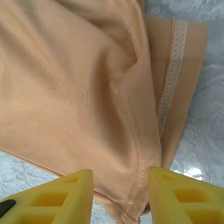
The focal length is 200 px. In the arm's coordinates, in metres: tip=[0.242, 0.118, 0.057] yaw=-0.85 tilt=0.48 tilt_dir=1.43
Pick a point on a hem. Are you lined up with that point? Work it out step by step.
Hem: pixel (172, 78)
Where the gripper would land: (138, 152)
Gap right in the picture ≈ 0.021 m
Gap up in the picture ≈ 0.047 m
Picture right, in the arm's axes = (cos(yaw), sin(yaw)) = (cos(-0.85), sin(-0.85)) = (0.660, -0.751)
Picture up, in the arm's axes = (-sin(yaw), cos(yaw)) = (0.751, 0.660)
Move = gap right × picture right + gap up × picture up = 0.021 × (0.660, -0.751) + 0.047 × (0.751, 0.660) = (0.049, 0.015) m
New position = tip + move = (0.242, 0.118) + (0.049, 0.015) = (0.291, 0.133) m
Length of the move = √(0.049² + 0.015²) = 0.051 m
Lined up (within 0.02 m)? 0.051 ≥ 0.02, so no
